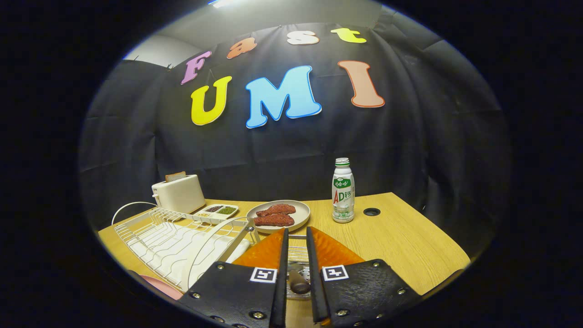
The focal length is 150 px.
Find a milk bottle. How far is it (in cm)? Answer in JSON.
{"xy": [342, 191], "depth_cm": 36.6}
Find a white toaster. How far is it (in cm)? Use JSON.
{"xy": [179, 193], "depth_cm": 43.3}
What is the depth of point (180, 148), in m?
0.697
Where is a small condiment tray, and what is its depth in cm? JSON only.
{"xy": [216, 212], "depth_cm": 48.8}
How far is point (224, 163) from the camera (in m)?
0.666
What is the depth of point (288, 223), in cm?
38.0
